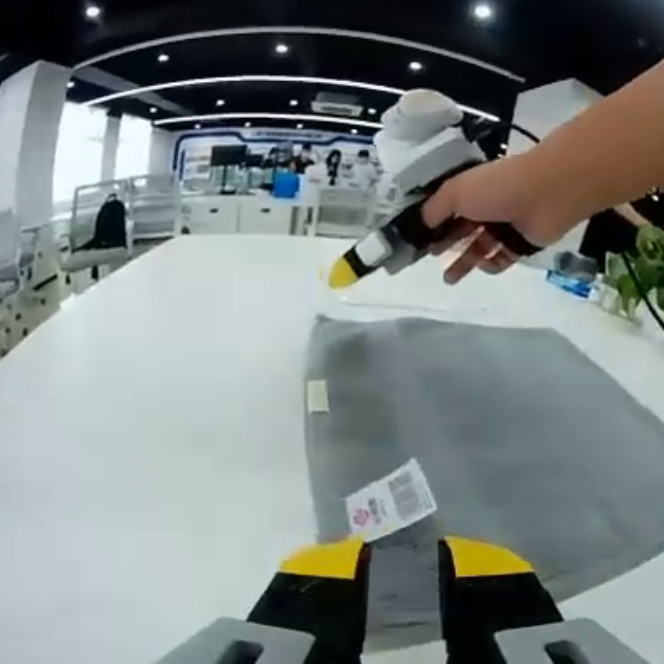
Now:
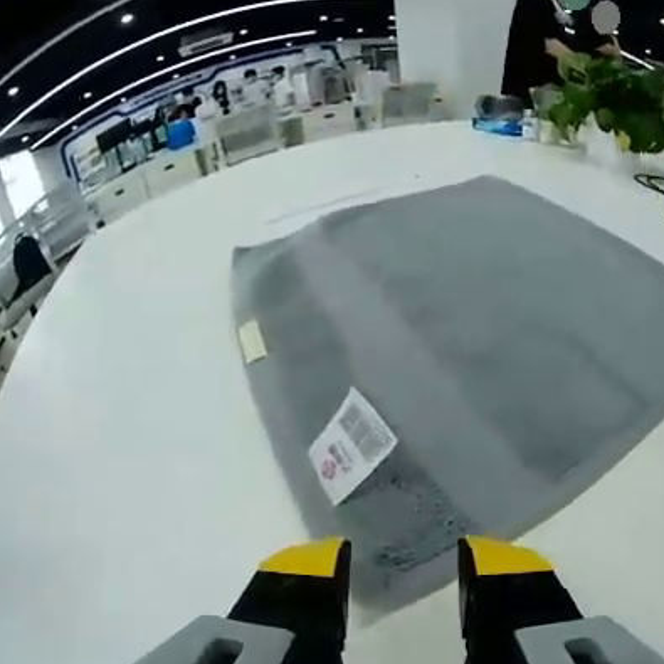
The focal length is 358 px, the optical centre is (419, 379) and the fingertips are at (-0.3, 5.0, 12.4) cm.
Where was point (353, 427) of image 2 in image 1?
[399, 489]
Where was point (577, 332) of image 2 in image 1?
[591, 474]
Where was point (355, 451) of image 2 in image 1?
[393, 508]
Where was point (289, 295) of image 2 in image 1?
[358, 371]
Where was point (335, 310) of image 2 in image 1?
[395, 398]
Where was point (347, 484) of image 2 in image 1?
[375, 532]
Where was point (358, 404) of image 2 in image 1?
[412, 472]
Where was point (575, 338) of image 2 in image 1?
[588, 479]
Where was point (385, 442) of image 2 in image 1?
[425, 508]
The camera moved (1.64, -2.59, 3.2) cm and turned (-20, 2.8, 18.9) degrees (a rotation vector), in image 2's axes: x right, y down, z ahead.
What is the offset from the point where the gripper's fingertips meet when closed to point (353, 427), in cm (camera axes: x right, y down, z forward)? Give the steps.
Same point in image 1: (399, 489)
Lens distortion: small
With the camera's turn undone = (399, 489) rotated by (20, -2.8, -18.9) degrees = (398, 366)
Disparity in y = 366 − 427 = -61 px
Pixels from centre = 366 − 379 = -13 px
Depth = (focal length × move down − pixels from centre × move ahead) / disparity = (358 × (-2.59) − (-13) × 3.2) / (-61) = (-927.22 − (-41.6)) / (-61) = -885.62 / (-61) = 14.5 cm
Right of the camera = (x − centre x) × depth / focal length = (353 − 419) × 14.5 / 358 = -2.7 cm
Down from the camera = (y − centre y) × depth / focal length = (427 − 379) × 14.5 / 358 = 1.9 cm
From the fingertips = (right, down, depth) − fingertips = (-2.7, 1.9, 14.5) − (-0.3, 5.0, 12.4) = (-2.4, -3.1, 2.1) cm
Between the fingers? no
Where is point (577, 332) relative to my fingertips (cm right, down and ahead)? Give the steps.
Same point in image 1: (591, 474)
Lens distortion: too large to triangulate
Depth ≈ 22.8 cm
Right of the camera ≈ 10.9 cm
Down from the camera ≈ -3.3 cm
From the fingertips = (right, down, depth) − fingertips = (10.9, -3.3, 22.8) − (-0.3, 5.0, 12.4) = (11.2, -8.3, 10.4) cm
Between the fingers? no
